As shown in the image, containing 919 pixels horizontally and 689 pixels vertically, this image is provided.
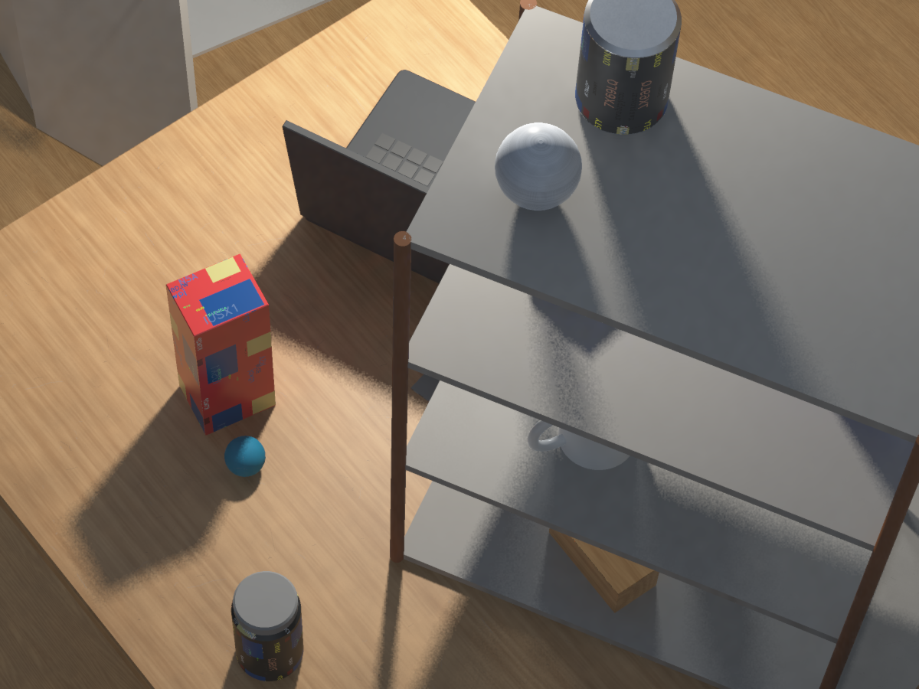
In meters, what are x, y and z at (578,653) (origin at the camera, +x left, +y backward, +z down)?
(-0.112, -2.418, 0.290)

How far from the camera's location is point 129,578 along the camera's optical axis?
2443 millimetres

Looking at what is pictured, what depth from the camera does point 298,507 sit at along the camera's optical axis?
2.48 metres

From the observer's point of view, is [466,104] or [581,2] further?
[581,2]

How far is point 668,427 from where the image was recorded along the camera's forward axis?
2.10 metres

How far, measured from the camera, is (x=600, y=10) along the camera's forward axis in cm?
194.6

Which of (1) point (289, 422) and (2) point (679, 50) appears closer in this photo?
(1) point (289, 422)

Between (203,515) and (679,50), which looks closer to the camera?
(203,515)

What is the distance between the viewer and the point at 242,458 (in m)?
2.47

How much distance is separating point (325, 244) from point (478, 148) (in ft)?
2.11

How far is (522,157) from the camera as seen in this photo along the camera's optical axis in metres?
1.94

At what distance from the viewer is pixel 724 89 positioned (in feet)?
6.72

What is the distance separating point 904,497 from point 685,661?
0.49 m

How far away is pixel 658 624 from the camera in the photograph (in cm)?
242.1

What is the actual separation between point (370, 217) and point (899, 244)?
2.343 ft

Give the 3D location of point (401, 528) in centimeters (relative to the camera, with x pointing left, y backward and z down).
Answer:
(5.4, -239.5, 17.1)

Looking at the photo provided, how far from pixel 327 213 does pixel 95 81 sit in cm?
84.2
